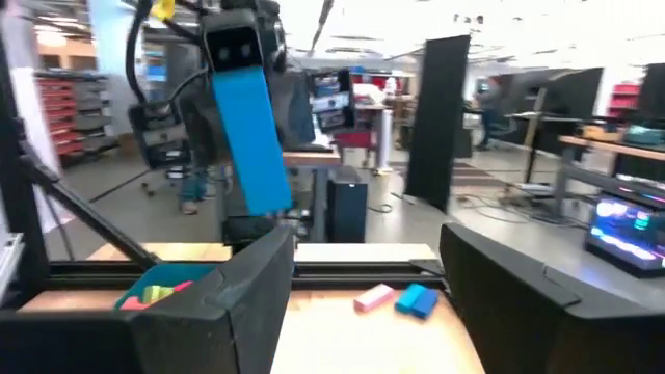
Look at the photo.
The separation between the fingertips and the long blue block at (x=239, y=84) measures 5 in.
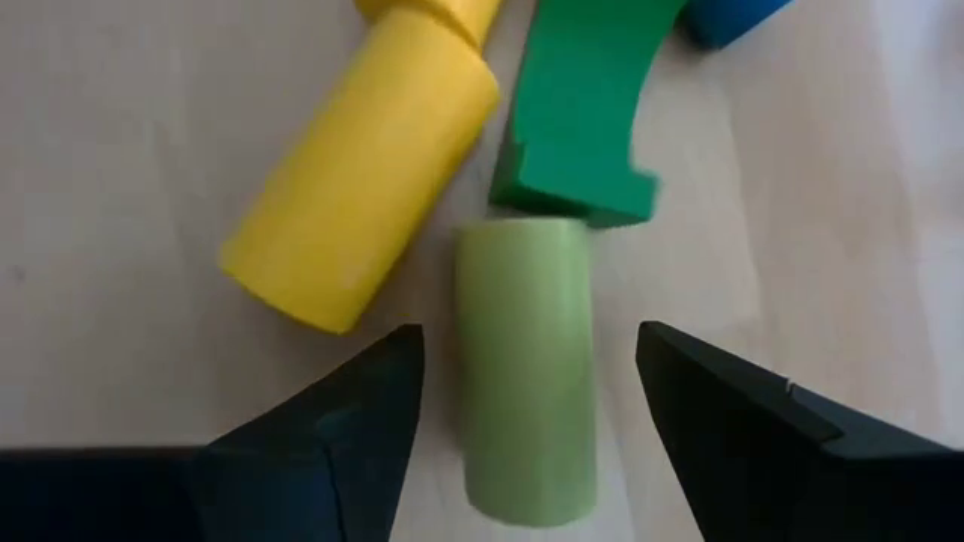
The separation between the fingertips and the blue bar block at (x=720, y=23) measures 3 in.
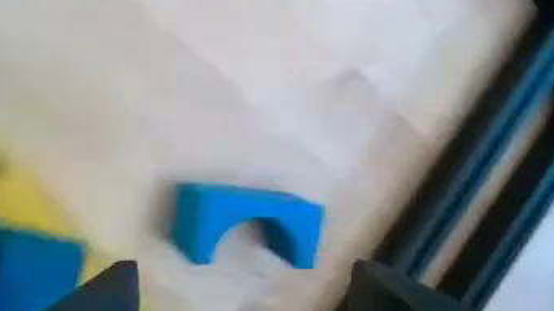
The separation between the fingertips and the small blue block at (x=5, y=276) measures 4 in.
